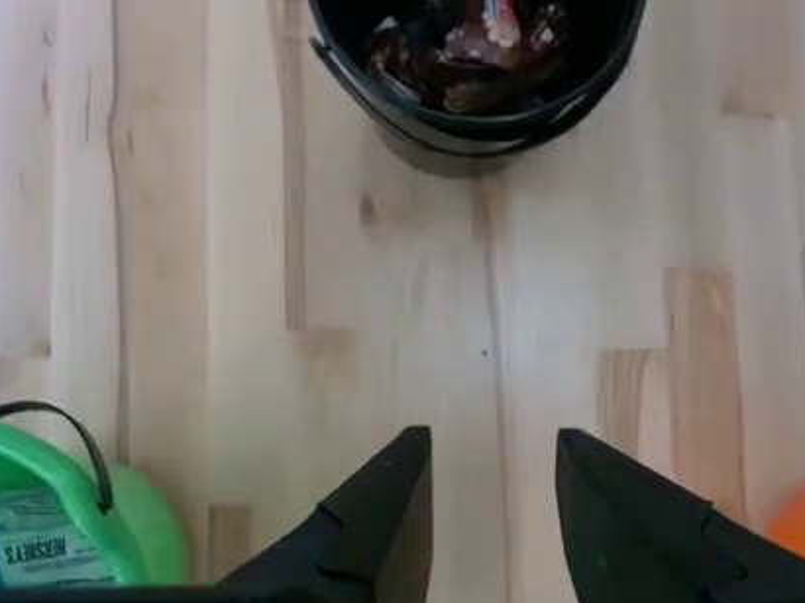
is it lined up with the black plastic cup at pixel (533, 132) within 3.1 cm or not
No

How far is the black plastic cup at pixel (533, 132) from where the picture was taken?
Around 27.5 cm

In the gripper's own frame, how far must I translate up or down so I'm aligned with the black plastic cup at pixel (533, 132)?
Up: 4.8 cm

